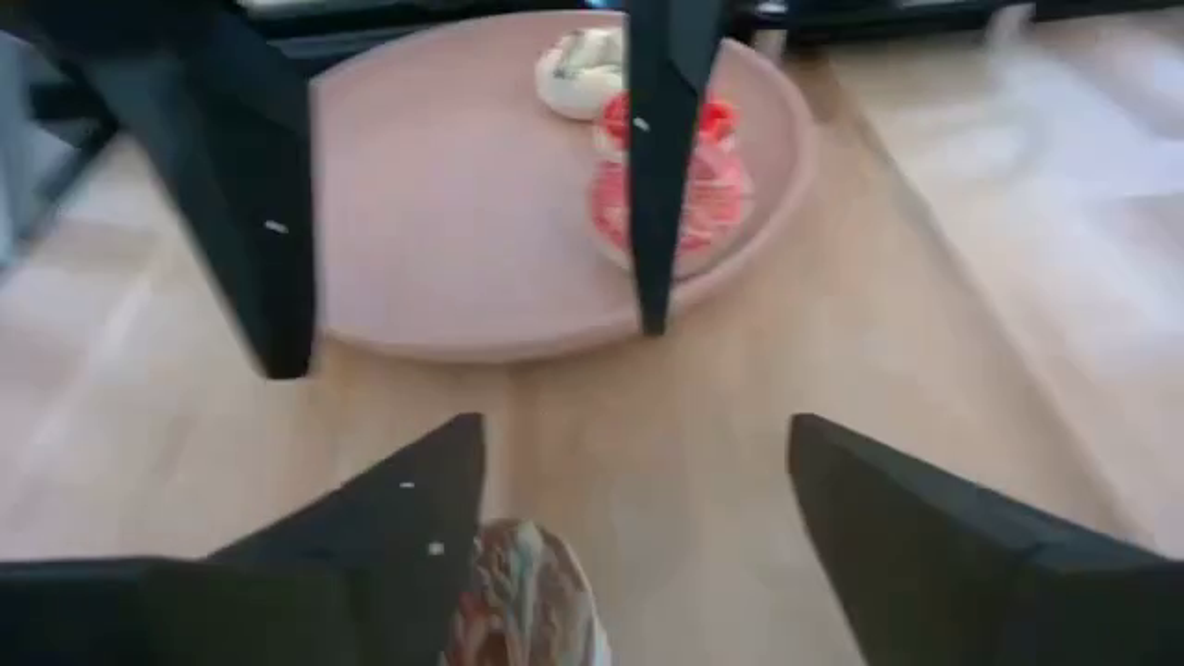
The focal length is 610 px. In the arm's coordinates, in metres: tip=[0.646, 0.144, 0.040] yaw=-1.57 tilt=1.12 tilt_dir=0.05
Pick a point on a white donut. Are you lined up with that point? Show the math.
White donut: at (581, 69)
Going straight down, the gripper lands at: (653, 538)
Offset right in the image ~ -0.015 m
Offset up in the image ~ 0.176 m
Image right, in the arm's axes = (cos(yaw), sin(yaw)) = (cos(-1.57), sin(-1.57)) = (0.001, -1.000)
Image up, in the arm's axes = (-sin(yaw), cos(yaw)) = (1.000, 0.001)
Move = offset right * image right + offset up * image up = -0.015 * (0.001, -1.000) + 0.176 * (1.000, 0.001) = (0.176, 0.015) m
New position = tip + move = (0.646, 0.144) + (0.176, 0.015) = (0.822, 0.159) m
Length of the move = sqrt(0.176**2 + 0.015**2) = 0.177 m
Lined up (within 0.02 m)? 0.177 >= 0.02, so no
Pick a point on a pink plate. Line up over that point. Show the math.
Pink plate: at (444, 221)
Going straight down, the gripper lands at: (653, 538)
Offset right in the image ~ -0.065 m
Offset up in the image ~ 0.111 m
Image right, in the arm's axes = (cos(yaw), sin(yaw)) = (cos(-1.57), sin(-1.57)) = (0.001, -1.000)
Image up, in the arm's axes = (-sin(yaw), cos(yaw)) = (1.000, 0.001)
Move = offset right * image right + offset up * image up = -0.065 * (0.001, -1.000) + 0.111 * (1.000, 0.001) = (0.111, 0.065) m
New position = tip + move = (0.646, 0.144) + (0.111, 0.065) = (0.757, 0.209) m
Length of the move = sqrt(0.111**2 + 0.065**2) = 0.129 m
Lined up before moving (within 0.02 m)? 0.129 >= 0.02, so no
